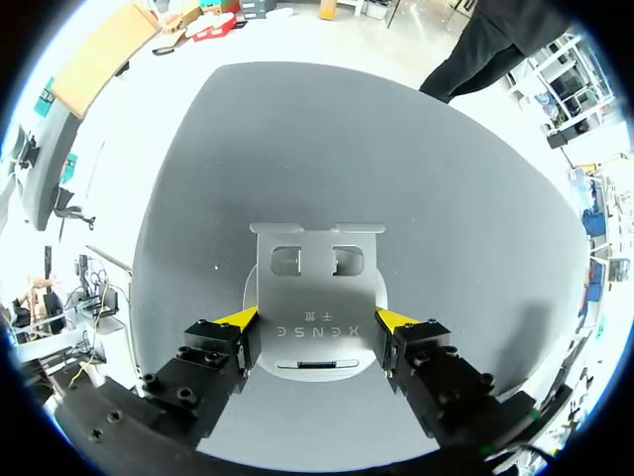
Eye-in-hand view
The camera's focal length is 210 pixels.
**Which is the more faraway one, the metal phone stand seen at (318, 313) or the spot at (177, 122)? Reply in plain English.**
the spot at (177, 122)

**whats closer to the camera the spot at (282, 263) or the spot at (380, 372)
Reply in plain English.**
Pretty sure it's the spot at (282, 263).

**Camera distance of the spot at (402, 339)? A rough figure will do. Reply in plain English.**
Approximately 7 centimetres.

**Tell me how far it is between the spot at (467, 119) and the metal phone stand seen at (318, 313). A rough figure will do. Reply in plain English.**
Somewhere around 30 centimetres.

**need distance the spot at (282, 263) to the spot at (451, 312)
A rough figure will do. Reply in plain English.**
Close to 19 centimetres.

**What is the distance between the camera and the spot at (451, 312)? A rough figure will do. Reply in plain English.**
About 18 centimetres.

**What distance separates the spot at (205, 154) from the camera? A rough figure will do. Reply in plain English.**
The spot at (205, 154) sits about 18 centimetres away.

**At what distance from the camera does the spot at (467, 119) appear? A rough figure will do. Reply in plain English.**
About 20 centimetres.

